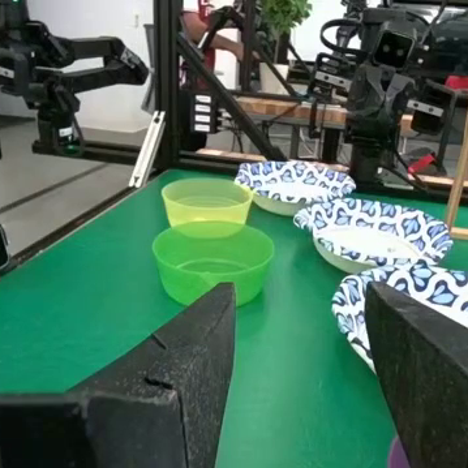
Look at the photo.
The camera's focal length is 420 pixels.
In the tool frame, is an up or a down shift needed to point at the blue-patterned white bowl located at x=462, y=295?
Go down.

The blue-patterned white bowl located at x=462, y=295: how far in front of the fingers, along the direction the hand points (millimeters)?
The blue-patterned white bowl located at x=462, y=295: 252 mm.

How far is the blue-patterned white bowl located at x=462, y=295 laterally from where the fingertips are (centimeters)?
Looks like 16.5 cm to the right.

